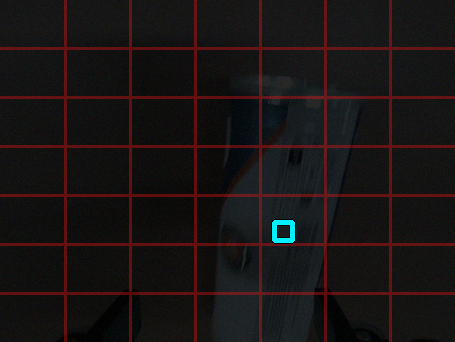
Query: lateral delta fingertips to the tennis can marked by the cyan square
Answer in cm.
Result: right by 3.1 centimetres
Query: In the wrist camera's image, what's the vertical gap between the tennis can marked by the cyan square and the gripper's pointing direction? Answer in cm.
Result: up by 3.5 centimetres
